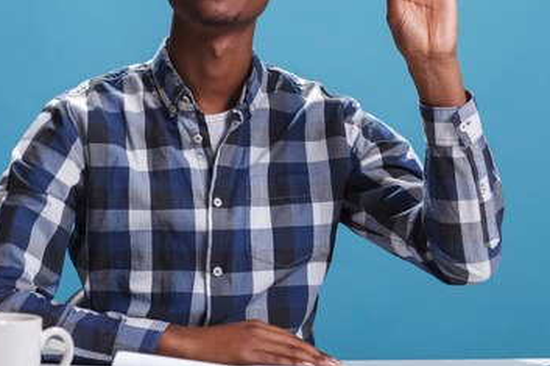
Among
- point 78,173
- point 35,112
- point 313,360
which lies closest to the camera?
point 313,360

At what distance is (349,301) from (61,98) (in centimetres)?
150

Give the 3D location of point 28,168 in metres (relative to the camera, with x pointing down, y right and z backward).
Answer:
(-0.02, -0.38, -1.88)

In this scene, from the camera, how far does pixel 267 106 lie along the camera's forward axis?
204 cm

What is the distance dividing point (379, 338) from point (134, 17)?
1.06m

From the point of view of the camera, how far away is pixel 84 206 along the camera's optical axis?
197 cm

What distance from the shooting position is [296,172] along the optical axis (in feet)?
6.64

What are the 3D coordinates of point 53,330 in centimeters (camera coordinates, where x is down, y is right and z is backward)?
(14, -20, -113)

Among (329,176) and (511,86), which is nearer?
(329,176)

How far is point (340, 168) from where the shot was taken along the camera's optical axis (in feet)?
6.68

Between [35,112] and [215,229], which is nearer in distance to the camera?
[215,229]

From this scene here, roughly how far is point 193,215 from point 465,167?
431mm

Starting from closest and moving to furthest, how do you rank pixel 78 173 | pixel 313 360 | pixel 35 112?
pixel 313 360
pixel 78 173
pixel 35 112

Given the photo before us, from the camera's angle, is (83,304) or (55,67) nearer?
(83,304)

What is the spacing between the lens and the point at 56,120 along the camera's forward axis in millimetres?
1936

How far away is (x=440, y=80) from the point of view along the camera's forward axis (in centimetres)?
174

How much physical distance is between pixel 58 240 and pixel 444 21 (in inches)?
26.1

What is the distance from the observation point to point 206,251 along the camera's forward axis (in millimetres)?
1947

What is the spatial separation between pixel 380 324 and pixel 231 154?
1.45 meters

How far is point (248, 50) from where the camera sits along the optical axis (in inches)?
81.0

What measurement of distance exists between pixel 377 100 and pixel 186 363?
224cm

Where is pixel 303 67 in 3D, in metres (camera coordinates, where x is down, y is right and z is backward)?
(-0.30, 0.07, -3.26)

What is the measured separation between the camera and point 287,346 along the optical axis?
159 centimetres
